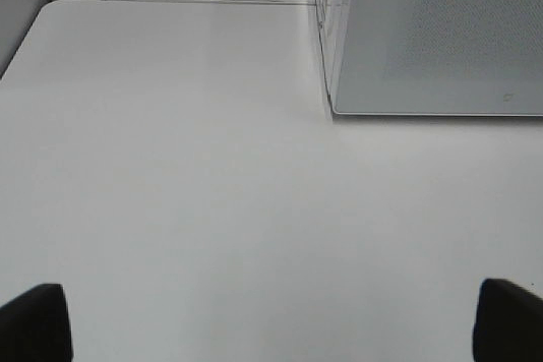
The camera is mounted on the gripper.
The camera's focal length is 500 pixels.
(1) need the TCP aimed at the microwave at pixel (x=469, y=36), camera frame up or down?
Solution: Up.
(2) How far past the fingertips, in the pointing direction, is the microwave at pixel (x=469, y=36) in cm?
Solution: About 37.6 cm.
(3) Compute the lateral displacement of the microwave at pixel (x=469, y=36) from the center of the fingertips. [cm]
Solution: Right by 18.4 cm.
